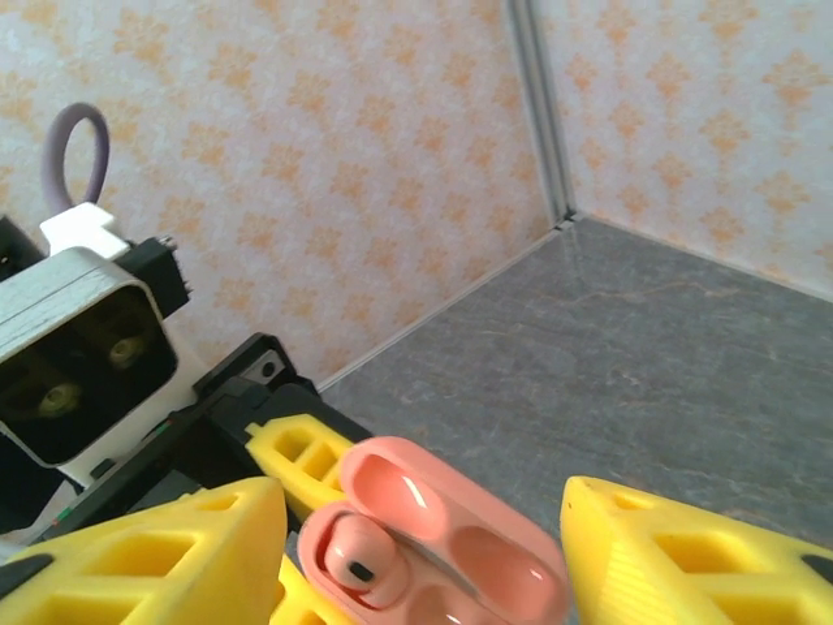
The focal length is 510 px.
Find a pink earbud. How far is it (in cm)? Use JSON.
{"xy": [366, 563], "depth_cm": 11.3}
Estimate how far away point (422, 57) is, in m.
0.690
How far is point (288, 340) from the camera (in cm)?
76.1
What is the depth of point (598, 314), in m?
0.653
